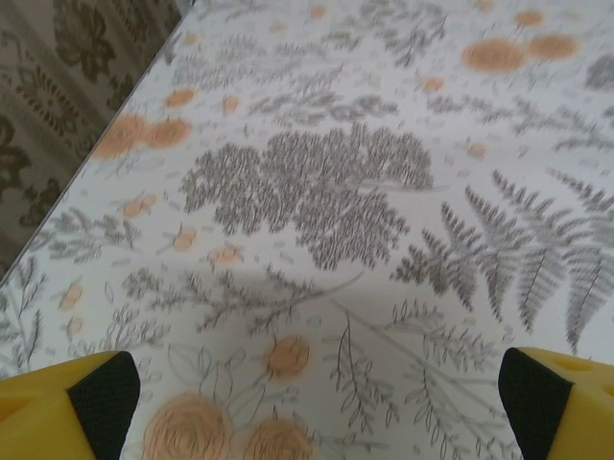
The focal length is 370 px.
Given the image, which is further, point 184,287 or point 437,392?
point 184,287

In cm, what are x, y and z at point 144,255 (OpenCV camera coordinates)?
(-9.6, 1.4, 21.6)

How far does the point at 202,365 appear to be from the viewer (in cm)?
17.7

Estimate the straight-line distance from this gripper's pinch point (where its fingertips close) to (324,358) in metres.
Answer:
0.081

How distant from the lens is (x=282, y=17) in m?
0.335

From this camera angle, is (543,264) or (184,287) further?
(184,287)

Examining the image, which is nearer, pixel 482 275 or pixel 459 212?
pixel 482 275

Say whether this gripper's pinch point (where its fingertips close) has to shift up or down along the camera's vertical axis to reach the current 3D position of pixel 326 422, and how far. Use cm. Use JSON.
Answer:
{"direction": "down", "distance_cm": 4.6}

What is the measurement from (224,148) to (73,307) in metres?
0.132

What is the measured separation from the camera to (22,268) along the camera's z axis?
0.224 m

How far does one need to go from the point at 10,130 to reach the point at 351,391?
0.307 meters

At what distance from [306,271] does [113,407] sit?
0.396 ft

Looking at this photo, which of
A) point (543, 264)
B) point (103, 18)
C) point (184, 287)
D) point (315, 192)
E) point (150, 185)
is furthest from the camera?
point (103, 18)

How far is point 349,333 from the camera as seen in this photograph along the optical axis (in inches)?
6.90

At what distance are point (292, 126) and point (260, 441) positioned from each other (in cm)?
18.9

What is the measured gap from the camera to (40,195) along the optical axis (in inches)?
12.02

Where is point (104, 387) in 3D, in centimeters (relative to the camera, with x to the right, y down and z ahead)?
(-4.5, 3.4, 8.1)

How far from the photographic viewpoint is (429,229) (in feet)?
0.652

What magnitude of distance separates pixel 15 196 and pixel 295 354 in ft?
0.859

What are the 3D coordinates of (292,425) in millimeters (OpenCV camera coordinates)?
(-8, 83, 158)

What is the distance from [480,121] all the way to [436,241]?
0.095 meters

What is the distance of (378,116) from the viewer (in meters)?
0.250

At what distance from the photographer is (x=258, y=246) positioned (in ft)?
0.683

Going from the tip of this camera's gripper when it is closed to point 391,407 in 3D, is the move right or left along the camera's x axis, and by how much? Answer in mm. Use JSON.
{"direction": "right", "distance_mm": 32}

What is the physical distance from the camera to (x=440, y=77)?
263mm

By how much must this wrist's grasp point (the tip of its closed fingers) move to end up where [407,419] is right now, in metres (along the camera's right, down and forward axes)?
(0.038, 0.043, 0.059)

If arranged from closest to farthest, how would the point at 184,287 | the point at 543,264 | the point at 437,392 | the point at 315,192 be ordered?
the point at 437,392, the point at 543,264, the point at 184,287, the point at 315,192
